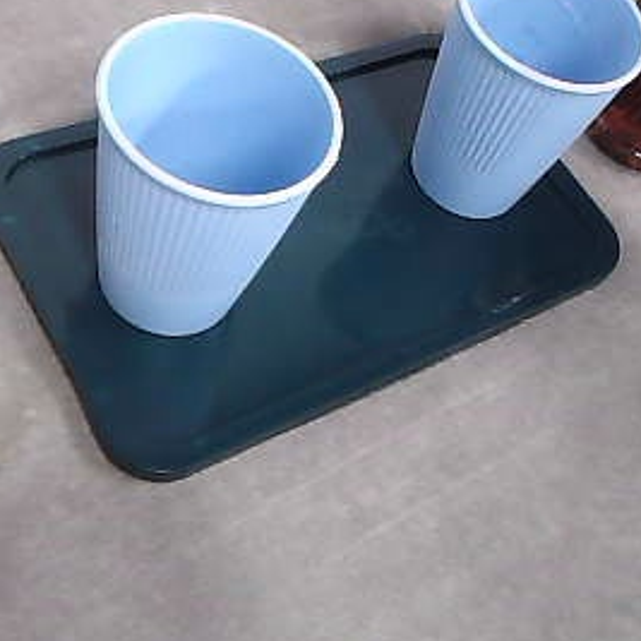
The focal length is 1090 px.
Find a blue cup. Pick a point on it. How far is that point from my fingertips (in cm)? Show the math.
Where the fingertips would meet: at (369, 496), depth ≈ 12.3 cm
Blue cup: at (543, 42), depth ≈ 49.7 cm
Ahead = object depth - fingertip depth = 49.7 - 12.3 = 37.4 cm
Right of the fingertips ≈ 8.2 cm
Down from the fingertips ≈ -11.8 cm
Straight-line distance = √(ahead² + right² + down²) = √(37.4² + 8.2² + (-11.8)²) = 40.1 cm
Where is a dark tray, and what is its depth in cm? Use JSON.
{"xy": [382, 282], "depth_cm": 48.1}
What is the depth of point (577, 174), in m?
0.563
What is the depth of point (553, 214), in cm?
53.7
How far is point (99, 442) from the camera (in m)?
0.403
